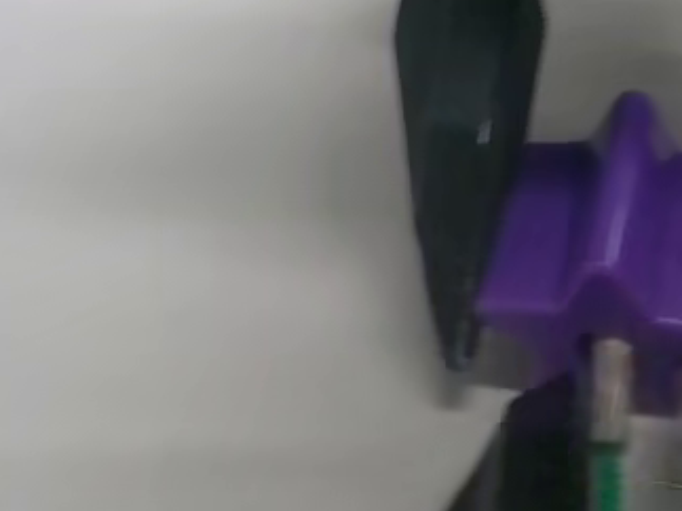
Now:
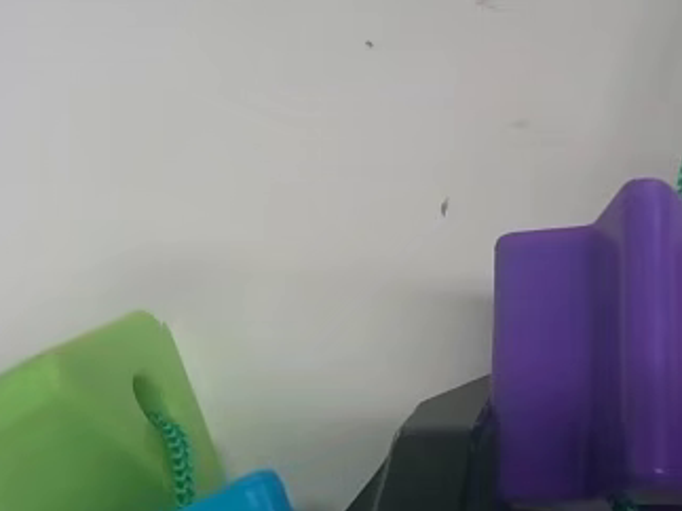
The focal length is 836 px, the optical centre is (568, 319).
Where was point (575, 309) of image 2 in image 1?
moved
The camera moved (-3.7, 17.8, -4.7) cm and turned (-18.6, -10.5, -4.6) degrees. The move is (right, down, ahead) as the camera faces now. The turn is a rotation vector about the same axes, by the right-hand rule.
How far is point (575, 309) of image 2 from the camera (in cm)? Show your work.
In image 1: it moved, so can't triangulate
Depth by eye ≈ 8.6 cm
